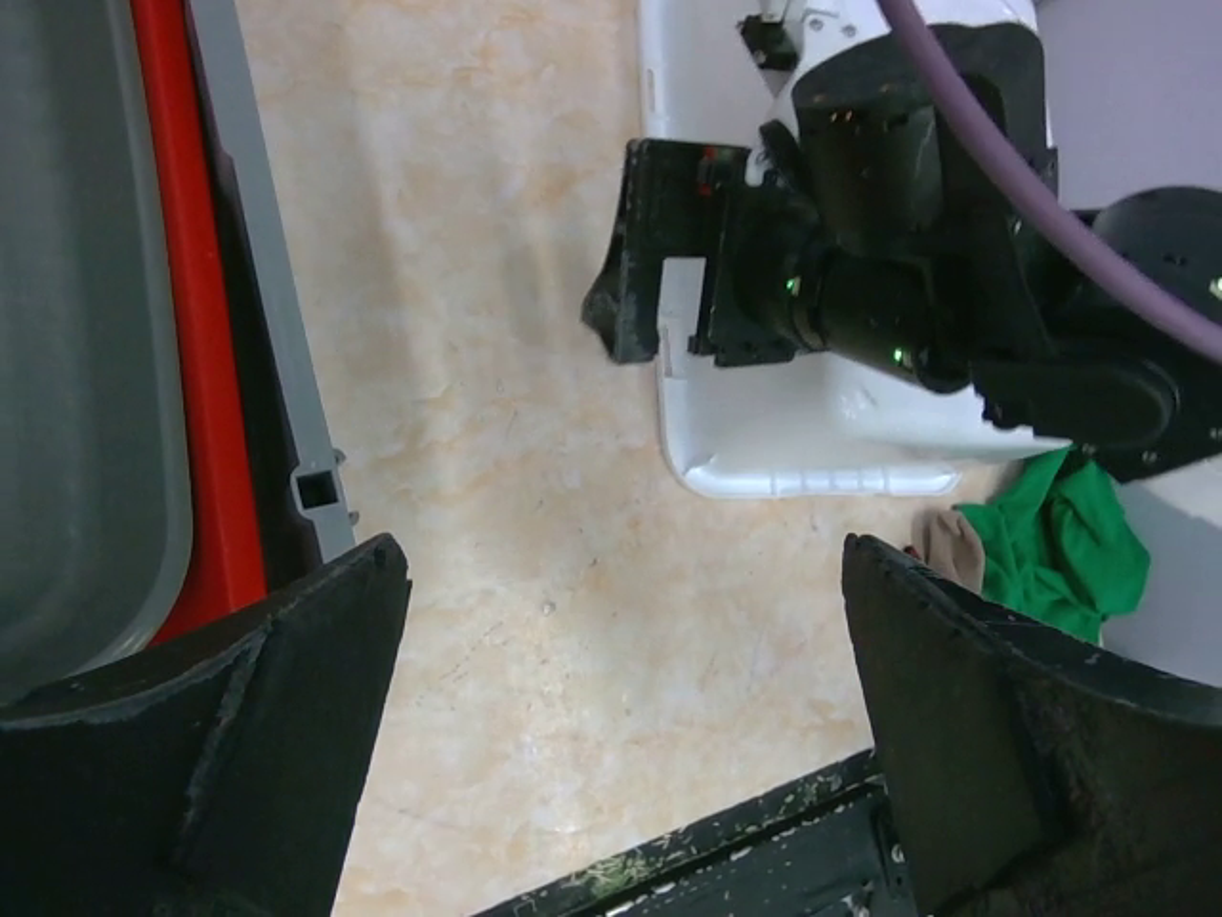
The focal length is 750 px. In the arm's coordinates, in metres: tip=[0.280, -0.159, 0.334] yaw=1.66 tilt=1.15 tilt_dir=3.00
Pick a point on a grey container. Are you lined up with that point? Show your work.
Grey container: at (96, 482)
Going straight down, the gripper lands at: (374, 602)
Gap right in the image ≈ -0.124 m
Gap up in the image ≈ 0.038 m
Image right, in the arm's axes = (cos(yaw), sin(yaw)) = (cos(1.66), sin(1.66)) = (-0.089, 0.996)
Image up, in the arm's axes = (-sin(yaw), cos(yaw)) = (-0.996, -0.089)
Move = gap right * image right + gap up * image up = -0.124 * (-0.089, 0.996) + 0.038 * (-0.996, -0.089) = (-0.027, -0.127) m
Target = tip + move = (0.280, -0.159) + (-0.027, -0.127) = (0.253, -0.286) m
Length of the move = sqrt((-0.027)^2 + (-0.127)^2) = 0.130 m
Lined up (within 0.02 m)? 0.130 >= 0.02, so no
